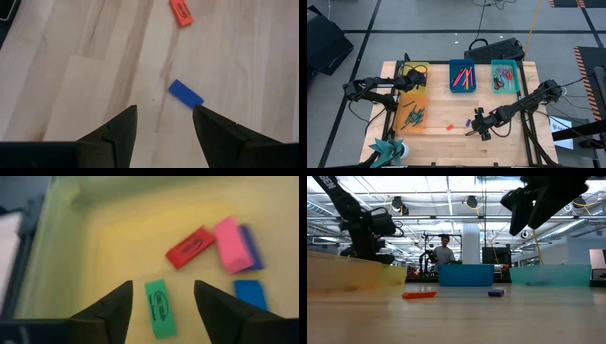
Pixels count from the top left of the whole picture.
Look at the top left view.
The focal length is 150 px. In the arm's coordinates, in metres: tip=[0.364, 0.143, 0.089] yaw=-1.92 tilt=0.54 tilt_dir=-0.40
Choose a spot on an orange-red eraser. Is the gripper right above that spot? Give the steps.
Orange-red eraser: pixel (180, 11)
Going straight down, the gripper lands at: (155, 111)
Error right in the image: about 0.037 m
Error up in the image: about 0.145 m
Image right, in the arm's axes = (cos(yaw), sin(yaw)) = (cos(-1.92), sin(-1.92)) = (-0.342, -0.940)
Image up, in the arm's axes = (-sin(yaw), cos(yaw)) = (0.940, -0.342)
Move = error right * image right + error up * image up = 0.037 * (-0.342, -0.940) + 0.145 * (0.940, -0.342) = (0.124, -0.084) m
Target = tip + move = (0.364, 0.143) + (0.124, -0.084) = (0.488, 0.059) m
Length of the move = sqrt(0.124^2 + (-0.084)^2) = 0.150 m
Lined up (within 0.02 m)? 0.150 >= 0.02, so no
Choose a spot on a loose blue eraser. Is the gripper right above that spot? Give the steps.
Loose blue eraser: pixel (185, 93)
Going straight down, the gripper lands at: (155, 111)
Error right in the image: about 0.041 m
Error up in the image: about 0.025 m
Image right, in the arm's axes = (cos(yaw), sin(yaw)) = (cos(-1.92), sin(-1.92)) = (-0.342, -0.940)
Image up, in the arm's axes = (-sin(yaw), cos(yaw)) = (0.940, -0.342)
Move = error right * image right + error up * image up = 0.041 * (-0.342, -0.940) + 0.025 * (0.940, -0.342) = (0.009, -0.047) m
Target = tip + move = (0.364, 0.143) + (0.009, -0.047) = (0.373, 0.096) m
Length of the move = sqrt(0.009^2 + (-0.047)^2) = 0.048 m
Lined up (within 0.02 m)? 0.048 >= 0.02, so no
